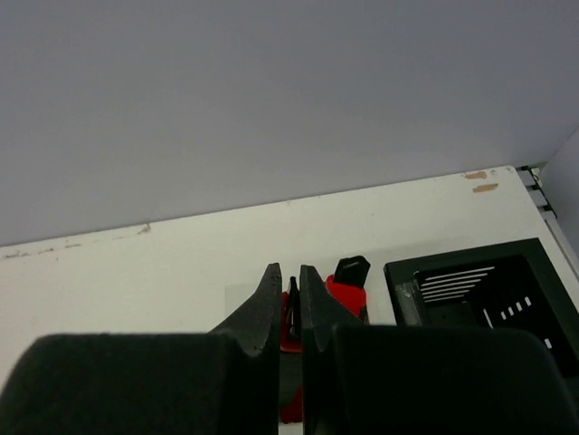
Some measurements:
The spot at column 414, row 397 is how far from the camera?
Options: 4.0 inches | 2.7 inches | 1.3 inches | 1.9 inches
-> 1.3 inches
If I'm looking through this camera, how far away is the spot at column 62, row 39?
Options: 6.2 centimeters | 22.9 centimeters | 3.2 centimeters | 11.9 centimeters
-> 22.9 centimeters
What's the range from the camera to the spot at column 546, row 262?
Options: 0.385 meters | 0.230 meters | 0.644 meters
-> 0.230 meters
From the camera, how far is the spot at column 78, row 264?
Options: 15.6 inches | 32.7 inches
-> 15.6 inches
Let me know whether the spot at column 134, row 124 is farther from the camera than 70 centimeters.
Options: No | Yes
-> No
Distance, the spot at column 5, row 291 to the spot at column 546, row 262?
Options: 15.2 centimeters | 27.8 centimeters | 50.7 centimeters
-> 50.7 centimeters
